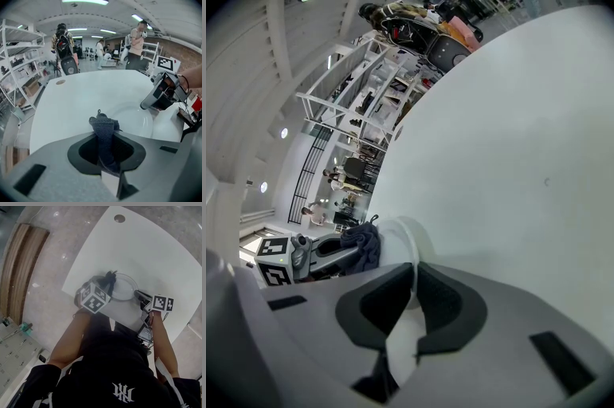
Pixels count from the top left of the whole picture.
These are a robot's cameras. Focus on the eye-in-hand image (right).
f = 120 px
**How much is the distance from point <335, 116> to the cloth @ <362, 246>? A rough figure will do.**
approximately 2.02 meters

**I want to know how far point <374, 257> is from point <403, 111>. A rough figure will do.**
approximately 2.28 meters

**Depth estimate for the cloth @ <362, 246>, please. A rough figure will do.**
approximately 0.20 meters

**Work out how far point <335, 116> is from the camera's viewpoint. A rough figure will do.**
approximately 1.34 meters

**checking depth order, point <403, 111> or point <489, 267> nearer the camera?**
point <489, 267>

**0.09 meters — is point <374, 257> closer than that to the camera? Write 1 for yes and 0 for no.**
0

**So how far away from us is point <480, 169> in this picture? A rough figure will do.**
approximately 0.11 meters

